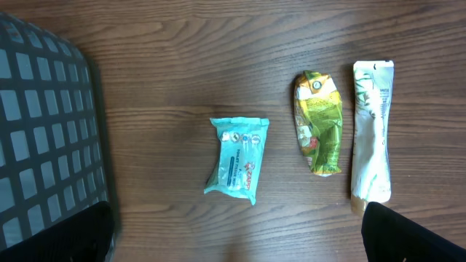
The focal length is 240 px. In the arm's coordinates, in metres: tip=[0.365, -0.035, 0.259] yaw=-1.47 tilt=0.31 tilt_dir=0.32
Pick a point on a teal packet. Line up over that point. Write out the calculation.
Teal packet: at (242, 131)
Where the gripper would land: (245, 129)
Error right in the picture ~ -0.004 m
Error up in the picture ~ -0.004 m
Picture right, in the arm's axes = (cos(yaw), sin(yaw)) = (cos(-1.47), sin(-1.47)) = (0.101, -0.995)
Picture up, in the arm's axes = (-sin(yaw), cos(yaw)) = (0.995, 0.101)
Move = error right * picture right + error up * picture up = -0.004 * (0.101, -0.995) + (-0.004) * (0.995, 0.101) = (-0.004, 0.004) m
Goal = tip + move = (0.365, -0.035) + (-0.004, 0.004) = (0.361, -0.031) m
Distance to move = sqrt((-0.004)**2 + 0.004**2) = 0.006 m
Lined up already (within 0.02 m)? 0.006 < 0.02, so yes
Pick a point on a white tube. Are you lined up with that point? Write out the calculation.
White tube: at (371, 188)
Where the gripper would land: (245, 129)
Error right in the picture ~ 0.169 m
Error up in the picture ~ -0.072 m
Picture right, in the arm's axes = (cos(yaw), sin(yaw)) = (cos(-1.47), sin(-1.47)) = (0.101, -0.995)
Picture up, in the arm's axes = (-sin(yaw), cos(yaw)) = (0.995, 0.101)
Move = error right * picture right + error up * picture up = 0.169 * (0.101, -0.995) + (-0.072) * (0.995, 0.101) = (-0.055, -0.175) m
Goal = tip + move = (0.365, -0.035) + (-0.055, -0.175) = (0.310, -0.210) m
Distance to move = sqrt((-0.055)**2 + (-0.175)**2) = 0.183 m
Lined up (within 0.02 m)? 0.183 >= 0.02, so no
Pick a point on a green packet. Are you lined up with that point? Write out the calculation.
Green packet: at (317, 99)
Where the gripper would land: (245, 129)
Error right in the picture ~ 0.090 m
Error up in the picture ~ 0.044 m
Picture right, in the arm's axes = (cos(yaw), sin(yaw)) = (cos(-1.47), sin(-1.47)) = (0.101, -0.995)
Picture up, in the arm's axes = (-sin(yaw), cos(yaw)) = (0.995, 0.101)
Move = error right * picture right + error up * picture up = 0.090 * (0.101, -0.995) + 0.044 * (0.995, 0.101) = (0.053, -0.085) m
Goal = tip + move = (0.365, -0.035) + (0.053, -0.085) = (0.418, -0.120) m
Distance to move = sqrt(0.053**2 + (-0.085)**2) = 0.100 m
Lined up (within 0.02 m)? 0.100 >= 0.02, so no
